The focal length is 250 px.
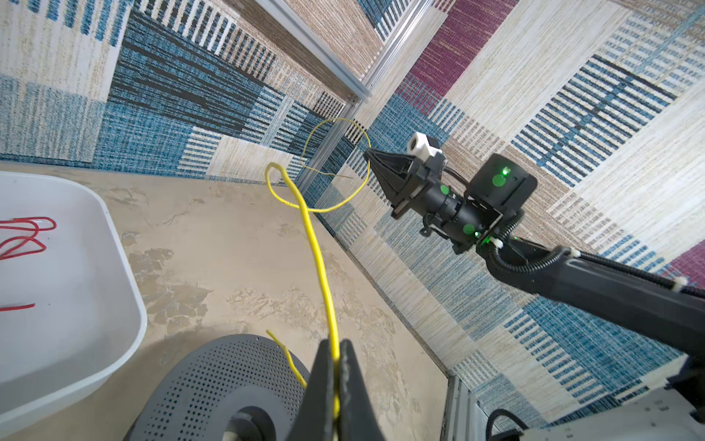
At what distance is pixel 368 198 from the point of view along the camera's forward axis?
806 mm

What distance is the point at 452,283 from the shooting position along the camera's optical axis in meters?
0.682

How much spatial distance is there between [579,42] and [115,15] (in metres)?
0.863

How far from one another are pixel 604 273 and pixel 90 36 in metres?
0.725

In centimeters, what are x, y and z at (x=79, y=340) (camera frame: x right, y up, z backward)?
(-27.3, -12.7, -26.0)

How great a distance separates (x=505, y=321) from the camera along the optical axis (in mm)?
622

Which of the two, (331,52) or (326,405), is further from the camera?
(331,52)

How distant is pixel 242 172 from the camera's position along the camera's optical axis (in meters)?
0.701

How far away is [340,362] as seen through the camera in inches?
3.20

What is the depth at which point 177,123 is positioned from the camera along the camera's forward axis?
0.500 metres

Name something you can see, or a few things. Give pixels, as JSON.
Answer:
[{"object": "thin bright yellow cable", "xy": [320, 267]}]

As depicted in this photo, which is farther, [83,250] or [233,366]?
[83,250]

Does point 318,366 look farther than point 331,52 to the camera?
No

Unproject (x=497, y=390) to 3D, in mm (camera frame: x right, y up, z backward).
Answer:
(413, -429, -637)

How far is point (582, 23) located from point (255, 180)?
34.10 inches

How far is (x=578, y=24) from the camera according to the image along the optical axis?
0.535 metres

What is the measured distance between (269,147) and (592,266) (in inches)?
27.37

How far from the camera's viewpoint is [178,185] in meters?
0.524
